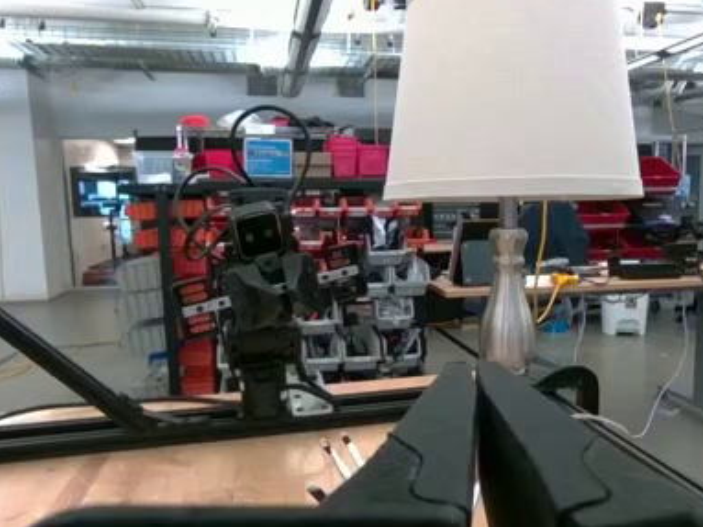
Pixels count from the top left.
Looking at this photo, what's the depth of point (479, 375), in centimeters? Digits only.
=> 9.3
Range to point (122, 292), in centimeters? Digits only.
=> 278.3
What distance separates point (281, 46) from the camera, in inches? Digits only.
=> 196.9
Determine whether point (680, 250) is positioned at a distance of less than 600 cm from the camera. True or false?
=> True.
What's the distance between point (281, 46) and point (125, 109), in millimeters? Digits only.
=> 1513
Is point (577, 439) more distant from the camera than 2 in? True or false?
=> True.
